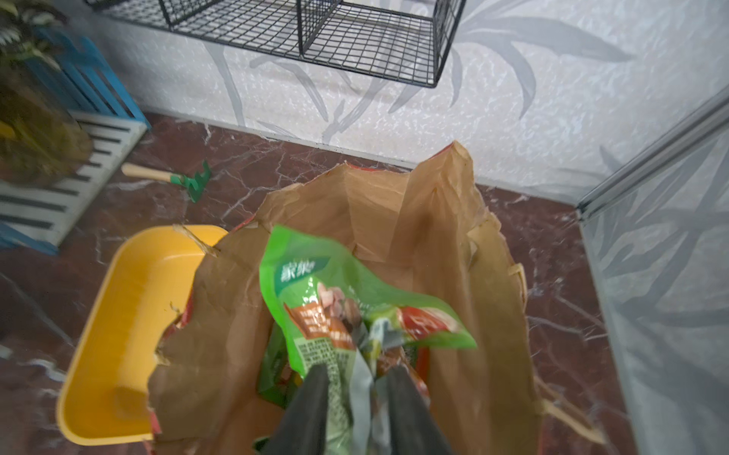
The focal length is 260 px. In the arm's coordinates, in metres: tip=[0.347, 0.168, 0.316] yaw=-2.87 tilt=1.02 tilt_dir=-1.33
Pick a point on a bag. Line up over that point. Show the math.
Bag: pixel (201, 395)
Where the gripper would land: (358, 374)
Gap right in the picture ≈ -0.093 m
Gap up in the picture ≈ -0.006 m
Picture right, in the arm's axes = (cos(yaw), sin(yaw)) = (cos(-2.87), sin(-2.87)) = (-0.963, -0.268)
Picture up, in the arm's axes = (-sin(yaw), cos(yaw)) = (0.268, -0.963)
Move = gap right × picture right + gap up × picture up = -0.093 × (-0.963, -0.268) + (-0.006) × (0.268, -0.963) = (0.088, 0.031) m
New position = tip + move = (0.347, 0.168) + (0.088, 0.031) = (0.435, 0.199) m
Distance to move = √(0.088² + 0.031²) = 0.093 m
Lined up to begin with (within 0.02 m)? 0.093 ≥ 0.02, so no
